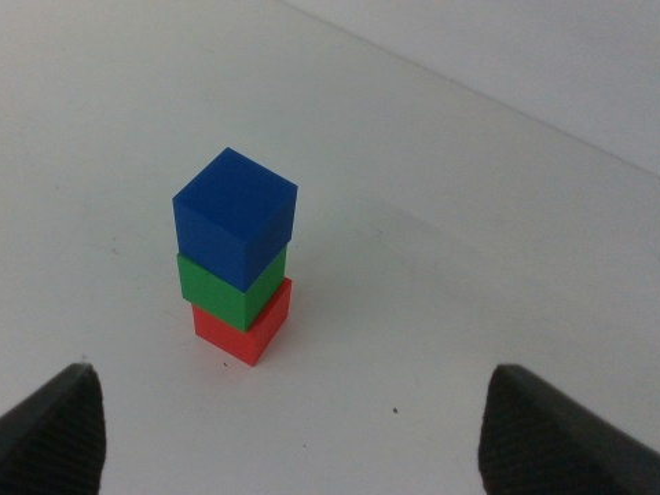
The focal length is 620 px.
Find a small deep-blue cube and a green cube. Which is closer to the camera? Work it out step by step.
Small deep-blue cube: at (235, 201), depth ≈ 33.7 cm
Green cube: at (233, 304), depth ≈ 38.1 cm
Comparison: 33.7 < 38.1
Closer to the camera: small deep-blue cube
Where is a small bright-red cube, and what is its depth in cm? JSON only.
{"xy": [245, 344], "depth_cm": 42.4}
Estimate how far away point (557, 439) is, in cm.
9.2
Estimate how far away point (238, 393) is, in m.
0.435
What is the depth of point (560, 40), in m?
0.531
